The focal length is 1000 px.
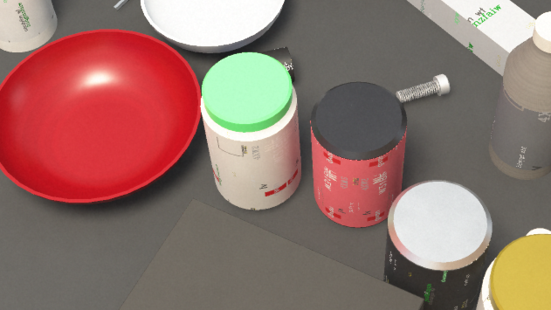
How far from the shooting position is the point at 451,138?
0.878 m

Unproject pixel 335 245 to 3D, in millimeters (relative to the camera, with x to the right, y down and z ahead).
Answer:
(50, 75, 825)

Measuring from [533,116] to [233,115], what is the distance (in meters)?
0.235

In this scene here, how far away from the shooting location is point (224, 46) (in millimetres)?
905

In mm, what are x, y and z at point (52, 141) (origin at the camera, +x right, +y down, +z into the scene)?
(-199, -13, 896)

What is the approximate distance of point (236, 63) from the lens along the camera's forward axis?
0.775m

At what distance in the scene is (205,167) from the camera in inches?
34.50

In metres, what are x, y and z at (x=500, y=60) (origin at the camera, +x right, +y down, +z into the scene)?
(0.204, -0.086, 0.900)

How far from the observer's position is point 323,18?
96.5cm

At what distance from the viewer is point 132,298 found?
727mm

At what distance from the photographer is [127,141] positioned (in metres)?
0.891

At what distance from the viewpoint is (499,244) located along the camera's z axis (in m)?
0.817

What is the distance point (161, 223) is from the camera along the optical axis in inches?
33.33
